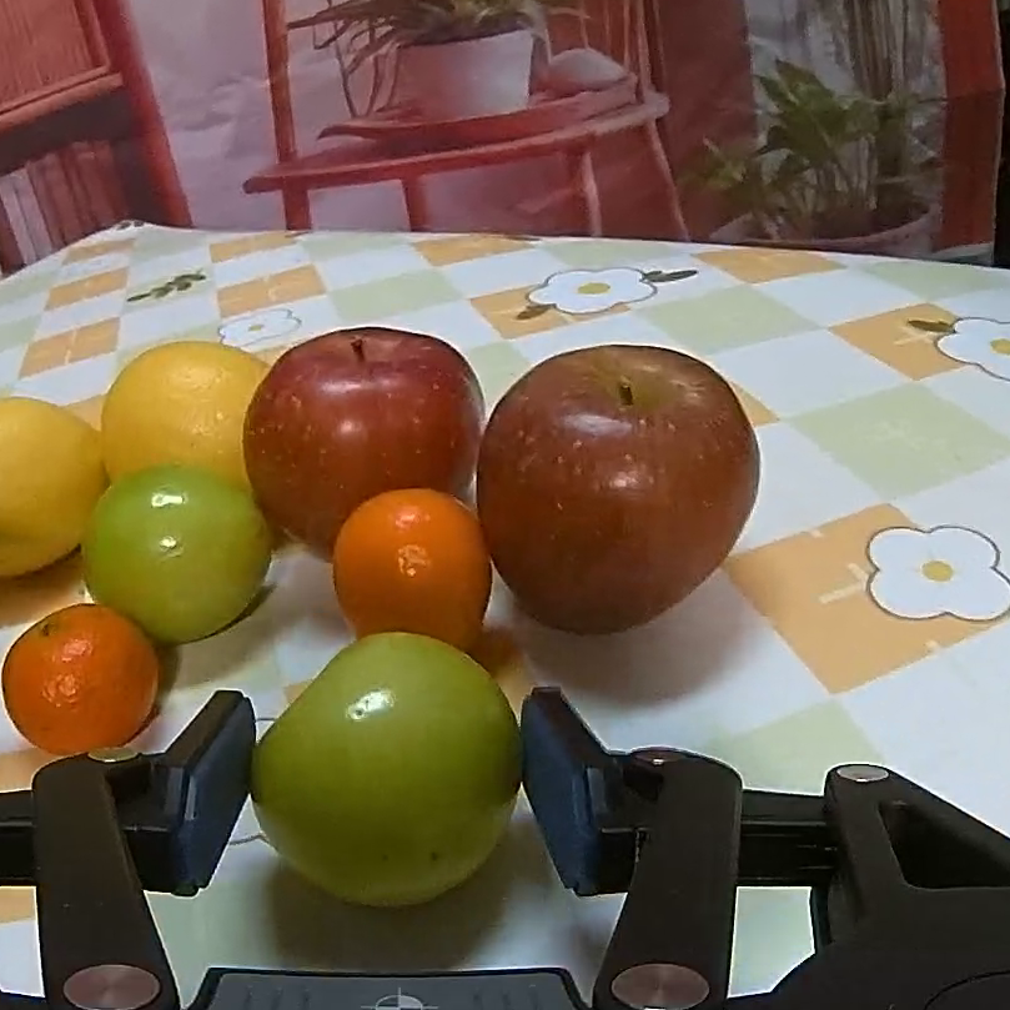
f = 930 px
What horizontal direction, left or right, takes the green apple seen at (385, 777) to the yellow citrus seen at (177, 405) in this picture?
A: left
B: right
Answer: A
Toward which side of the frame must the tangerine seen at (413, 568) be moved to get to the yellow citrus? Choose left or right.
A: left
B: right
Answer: A
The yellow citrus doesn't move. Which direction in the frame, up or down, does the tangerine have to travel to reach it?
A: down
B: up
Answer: B
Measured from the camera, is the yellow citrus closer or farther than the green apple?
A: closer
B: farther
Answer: B
